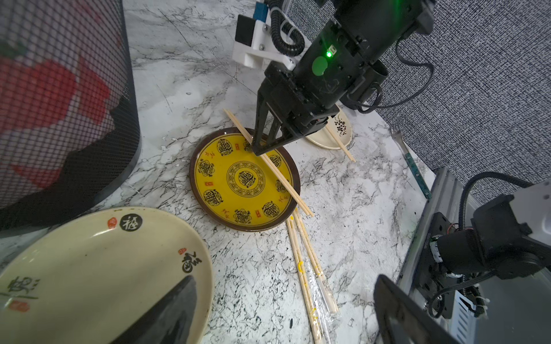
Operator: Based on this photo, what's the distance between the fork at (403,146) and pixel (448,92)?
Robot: approx 0.17 m
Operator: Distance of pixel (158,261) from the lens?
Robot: Close to 0.18 m.
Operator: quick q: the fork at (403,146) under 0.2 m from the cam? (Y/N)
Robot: N.
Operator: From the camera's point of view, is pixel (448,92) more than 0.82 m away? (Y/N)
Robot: N.
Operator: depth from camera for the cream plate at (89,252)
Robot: About 0.17 m.
